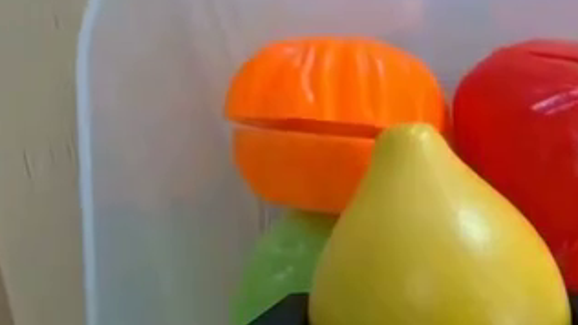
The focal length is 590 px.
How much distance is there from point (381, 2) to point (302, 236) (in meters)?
0.083

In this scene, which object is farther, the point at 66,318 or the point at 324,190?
the point at 66,318

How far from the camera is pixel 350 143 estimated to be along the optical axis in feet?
0.411

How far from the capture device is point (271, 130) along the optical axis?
13.5 centimetres

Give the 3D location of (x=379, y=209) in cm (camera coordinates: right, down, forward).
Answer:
(1.4, 0.7, 8.7)

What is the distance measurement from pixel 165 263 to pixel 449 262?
0.118m

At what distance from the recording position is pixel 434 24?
177 mm

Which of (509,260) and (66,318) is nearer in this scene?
(509,260)

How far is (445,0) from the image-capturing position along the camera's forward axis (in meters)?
0.177

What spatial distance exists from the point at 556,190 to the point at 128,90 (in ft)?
0.422

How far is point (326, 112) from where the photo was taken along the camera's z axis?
129 millimetres

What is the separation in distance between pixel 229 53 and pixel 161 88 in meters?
0.023

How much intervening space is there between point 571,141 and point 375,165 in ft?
0.163

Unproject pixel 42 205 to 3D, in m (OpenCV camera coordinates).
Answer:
(-0.073, 0.013, 0.190)

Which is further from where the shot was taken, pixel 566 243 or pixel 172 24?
pixel 172 24

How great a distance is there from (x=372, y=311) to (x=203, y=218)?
0.105 metres

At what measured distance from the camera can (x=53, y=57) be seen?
195mm

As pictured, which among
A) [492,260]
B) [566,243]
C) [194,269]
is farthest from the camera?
[194,269]

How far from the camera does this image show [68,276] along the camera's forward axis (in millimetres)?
186

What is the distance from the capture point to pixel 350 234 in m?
0.090

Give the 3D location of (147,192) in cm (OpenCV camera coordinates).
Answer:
(-4.1, 0.9, 18.5)

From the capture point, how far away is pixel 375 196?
89 millimetres

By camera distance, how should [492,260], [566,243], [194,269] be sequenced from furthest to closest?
1. [194,269]
2. [566,243]
3. [492,260]
